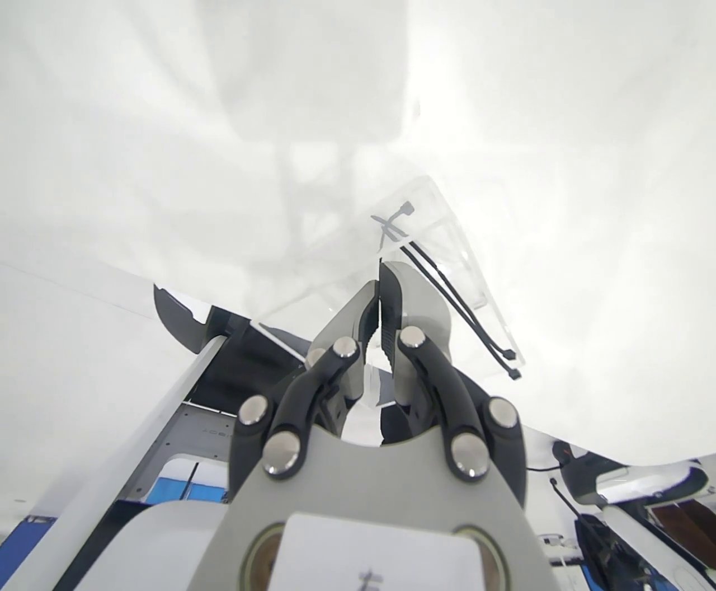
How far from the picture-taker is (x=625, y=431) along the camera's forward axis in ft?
0.893

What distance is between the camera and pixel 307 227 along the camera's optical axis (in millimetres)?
127

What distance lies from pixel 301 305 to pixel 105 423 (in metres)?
2.405

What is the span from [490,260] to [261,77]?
0.132 metres

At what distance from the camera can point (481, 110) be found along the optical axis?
0.097 m

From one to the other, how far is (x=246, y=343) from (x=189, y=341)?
232mm

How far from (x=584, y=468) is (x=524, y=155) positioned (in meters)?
2.205

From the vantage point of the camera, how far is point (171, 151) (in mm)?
106

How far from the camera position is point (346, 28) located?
84 millimetres

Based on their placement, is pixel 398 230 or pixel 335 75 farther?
pixel 398 230

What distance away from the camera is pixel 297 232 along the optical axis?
129mm

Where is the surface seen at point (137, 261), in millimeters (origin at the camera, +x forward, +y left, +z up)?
(138, 134, 8)

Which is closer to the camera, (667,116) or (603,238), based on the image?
(667,116)

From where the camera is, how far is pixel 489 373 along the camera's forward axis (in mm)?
207

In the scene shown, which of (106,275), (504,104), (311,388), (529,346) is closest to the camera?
(311,388)

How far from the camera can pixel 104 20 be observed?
0.082 m

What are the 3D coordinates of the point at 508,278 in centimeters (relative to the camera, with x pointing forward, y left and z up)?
(14.7, -7.6, -0.2)

